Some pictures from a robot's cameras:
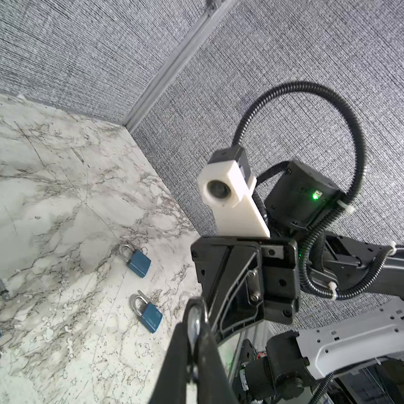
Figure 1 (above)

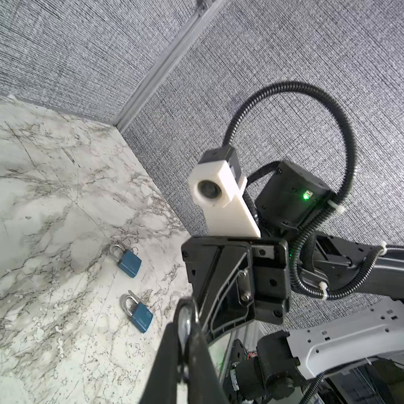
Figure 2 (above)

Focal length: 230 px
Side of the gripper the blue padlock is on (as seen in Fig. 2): left
